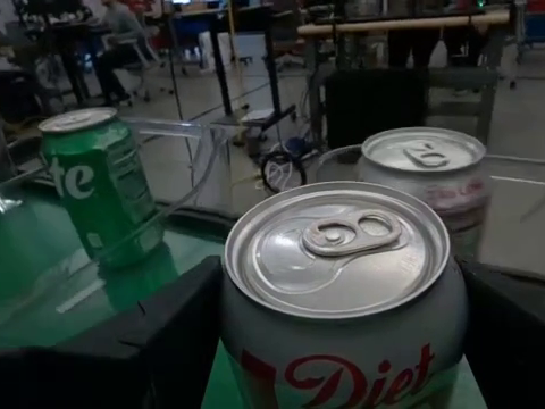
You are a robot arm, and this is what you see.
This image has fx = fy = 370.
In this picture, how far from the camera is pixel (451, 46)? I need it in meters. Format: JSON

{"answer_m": 2.071}

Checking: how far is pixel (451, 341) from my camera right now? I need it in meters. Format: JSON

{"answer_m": 0.080}

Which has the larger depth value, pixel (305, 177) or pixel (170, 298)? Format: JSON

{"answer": "pixel (305, 177)"}

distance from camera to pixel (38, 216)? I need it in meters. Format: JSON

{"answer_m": 0.436}

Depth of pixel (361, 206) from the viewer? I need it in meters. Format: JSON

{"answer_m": 0.100}

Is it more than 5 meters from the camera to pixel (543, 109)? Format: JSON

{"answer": false}

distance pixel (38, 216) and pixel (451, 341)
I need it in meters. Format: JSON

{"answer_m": 0.472}

